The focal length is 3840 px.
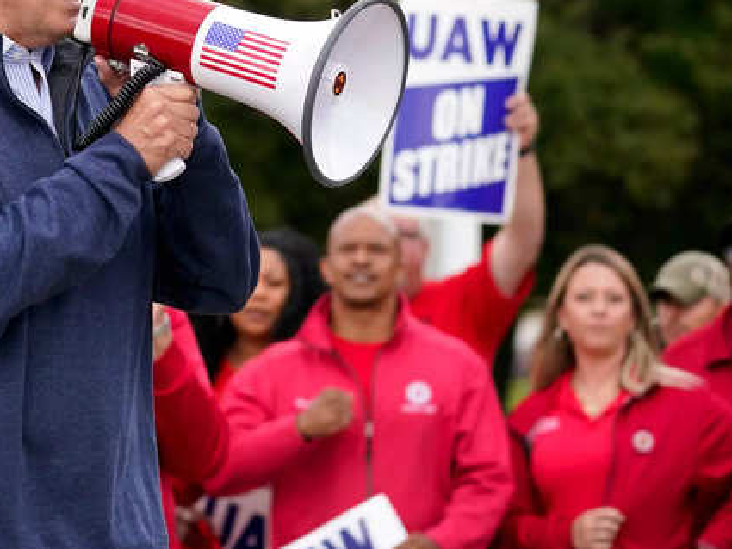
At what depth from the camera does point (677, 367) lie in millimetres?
12365

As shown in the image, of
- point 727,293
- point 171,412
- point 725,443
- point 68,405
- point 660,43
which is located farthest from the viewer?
point 660,43

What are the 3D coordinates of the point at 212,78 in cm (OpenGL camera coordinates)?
(-24, 30, -594)

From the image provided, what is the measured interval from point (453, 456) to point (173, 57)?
5.52 meters

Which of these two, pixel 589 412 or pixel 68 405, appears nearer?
pixel 68 405

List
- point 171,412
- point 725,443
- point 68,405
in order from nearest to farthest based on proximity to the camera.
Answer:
point 68,405 < point 171,412 < point 725,443

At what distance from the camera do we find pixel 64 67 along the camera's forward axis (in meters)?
6.17

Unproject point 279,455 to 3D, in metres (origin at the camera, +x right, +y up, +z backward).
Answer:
(-0.25, -0.52, -11.05)

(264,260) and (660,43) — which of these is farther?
(660,43)

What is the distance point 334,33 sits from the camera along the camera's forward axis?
5.90 meters

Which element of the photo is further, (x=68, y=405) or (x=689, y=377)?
(x=689, y=377)

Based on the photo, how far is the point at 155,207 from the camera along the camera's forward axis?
6.26 meters

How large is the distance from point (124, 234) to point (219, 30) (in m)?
0.44

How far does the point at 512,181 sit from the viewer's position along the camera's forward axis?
13068 millimetres

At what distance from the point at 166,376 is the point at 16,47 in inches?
113

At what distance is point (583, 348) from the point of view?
38.7 feet

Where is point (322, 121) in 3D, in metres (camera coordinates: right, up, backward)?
(-0.07, 0.24, -6.11)

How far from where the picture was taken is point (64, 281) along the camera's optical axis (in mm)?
5550

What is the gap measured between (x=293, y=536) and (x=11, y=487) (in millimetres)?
5787

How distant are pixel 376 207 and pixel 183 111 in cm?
692

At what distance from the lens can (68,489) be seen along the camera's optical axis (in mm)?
5719

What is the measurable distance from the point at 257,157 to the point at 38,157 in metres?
33.9

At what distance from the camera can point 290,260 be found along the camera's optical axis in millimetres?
13372
